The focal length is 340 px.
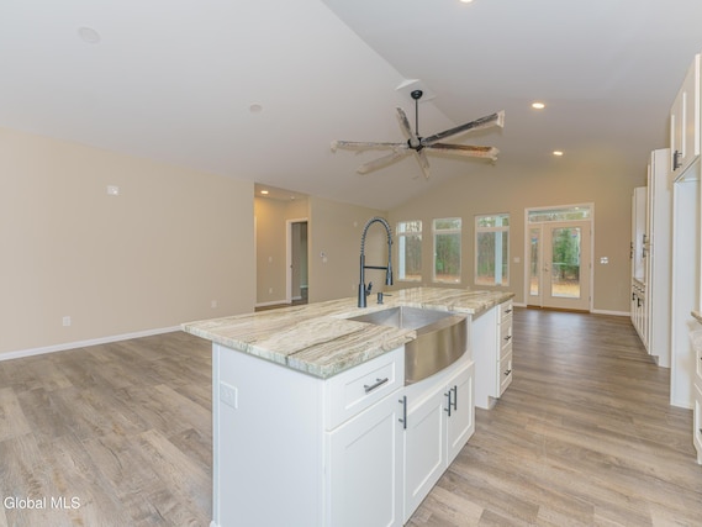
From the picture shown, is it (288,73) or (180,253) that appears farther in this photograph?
(180,253)

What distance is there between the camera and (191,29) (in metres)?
3.06

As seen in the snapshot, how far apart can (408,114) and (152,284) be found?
15.1 feet

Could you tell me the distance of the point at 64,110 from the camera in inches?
147

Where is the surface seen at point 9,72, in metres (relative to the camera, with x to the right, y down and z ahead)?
(-3.19, -1.78, 3.18)

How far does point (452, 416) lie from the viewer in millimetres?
1909

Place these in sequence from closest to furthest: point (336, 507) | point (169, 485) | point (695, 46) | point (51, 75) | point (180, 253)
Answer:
1. point (336, 507)
2. point (169, 485)
3. point (695, 46)
4. point (51, 75)
5. point (180, 253)

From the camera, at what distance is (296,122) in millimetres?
4832

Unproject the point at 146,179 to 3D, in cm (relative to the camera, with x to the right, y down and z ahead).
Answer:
(-293, -120, 490)

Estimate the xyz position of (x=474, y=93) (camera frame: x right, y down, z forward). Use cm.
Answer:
(148, -205, 414)

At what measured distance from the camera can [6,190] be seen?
12.7ft

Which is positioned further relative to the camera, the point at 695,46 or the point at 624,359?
the point at 624,359

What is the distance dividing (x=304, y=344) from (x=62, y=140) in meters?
4.84

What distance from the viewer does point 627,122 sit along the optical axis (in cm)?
422

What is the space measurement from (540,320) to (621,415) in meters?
3.87

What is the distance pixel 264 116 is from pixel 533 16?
3.18 m

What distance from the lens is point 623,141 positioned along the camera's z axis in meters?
4.94

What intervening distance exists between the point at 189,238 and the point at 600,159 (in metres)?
7.18

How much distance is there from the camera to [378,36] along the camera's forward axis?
3.31 m

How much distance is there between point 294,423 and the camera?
114 cm

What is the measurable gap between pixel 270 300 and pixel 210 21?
234 inches

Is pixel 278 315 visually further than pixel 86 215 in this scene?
No

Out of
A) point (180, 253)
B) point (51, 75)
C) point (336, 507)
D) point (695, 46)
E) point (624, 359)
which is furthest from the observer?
point (180, 253)
